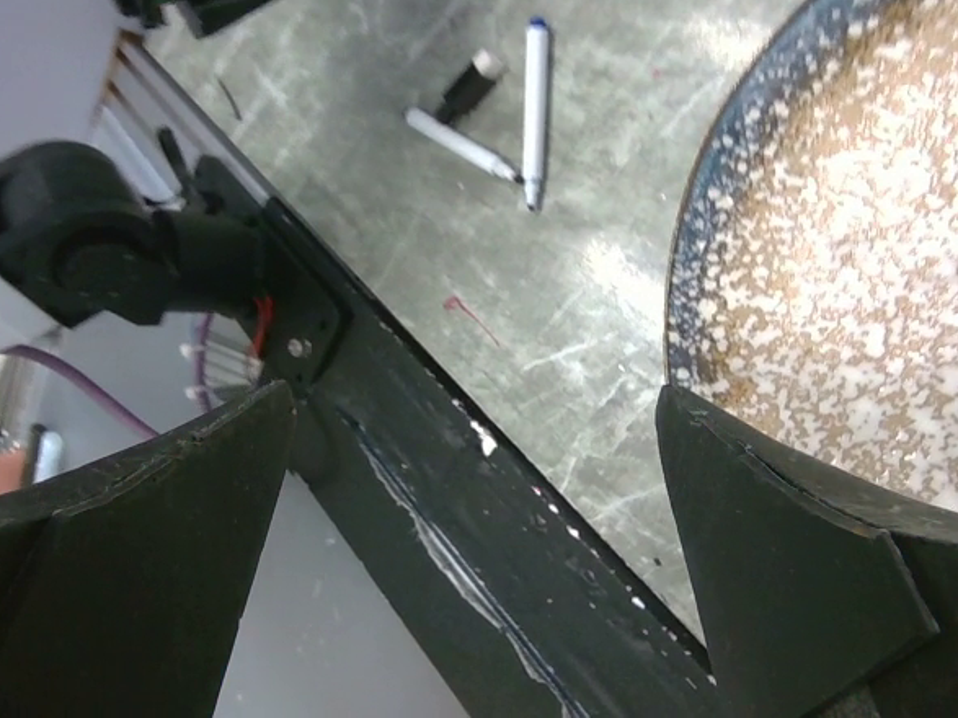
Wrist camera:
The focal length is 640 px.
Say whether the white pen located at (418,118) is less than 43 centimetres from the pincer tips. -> yes
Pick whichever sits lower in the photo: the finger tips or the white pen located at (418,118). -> the finger tips
